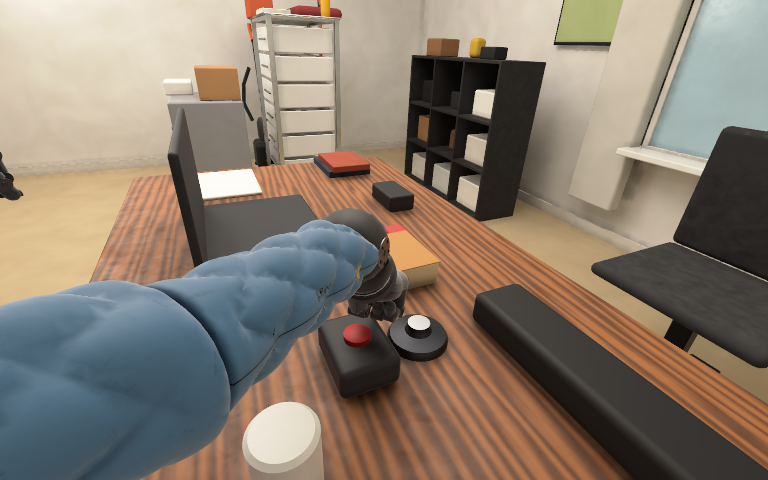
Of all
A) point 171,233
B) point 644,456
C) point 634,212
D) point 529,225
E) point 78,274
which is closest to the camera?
point 644,456

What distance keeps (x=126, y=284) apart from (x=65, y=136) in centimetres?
441.0

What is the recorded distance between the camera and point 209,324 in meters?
0.148

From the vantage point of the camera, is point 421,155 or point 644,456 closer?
point 644,456

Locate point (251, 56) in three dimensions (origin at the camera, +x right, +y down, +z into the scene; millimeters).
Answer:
(-1350, -1869, 3710)

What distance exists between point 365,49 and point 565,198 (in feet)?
9.076

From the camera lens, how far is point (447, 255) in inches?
33.53

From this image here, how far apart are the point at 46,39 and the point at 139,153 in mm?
1080

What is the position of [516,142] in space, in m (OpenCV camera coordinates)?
(0.954, -0.702, 2.622)

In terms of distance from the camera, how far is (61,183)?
323.0 centimetres

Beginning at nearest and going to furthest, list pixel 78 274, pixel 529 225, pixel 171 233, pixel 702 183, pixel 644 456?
1. pixel 644 456
2. pixel 171 233
3. pixel 702 183
4. pixel 78 274
5. pixel 529 225

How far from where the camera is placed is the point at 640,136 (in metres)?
2.213

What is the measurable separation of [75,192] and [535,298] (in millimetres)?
3782

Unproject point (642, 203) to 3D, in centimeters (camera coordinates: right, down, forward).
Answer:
(169.3, -23.9, 238.4)

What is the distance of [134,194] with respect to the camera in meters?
1.115

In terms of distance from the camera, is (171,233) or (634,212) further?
(634,212)

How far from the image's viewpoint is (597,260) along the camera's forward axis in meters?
2.353

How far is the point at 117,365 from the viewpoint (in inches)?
4.50

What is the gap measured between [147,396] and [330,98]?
3.097 meters

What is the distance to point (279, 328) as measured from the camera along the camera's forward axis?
0.186 metres

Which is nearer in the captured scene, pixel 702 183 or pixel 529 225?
pixel 702 183

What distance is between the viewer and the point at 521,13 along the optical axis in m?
3.000

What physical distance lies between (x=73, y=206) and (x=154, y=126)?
120.2cm
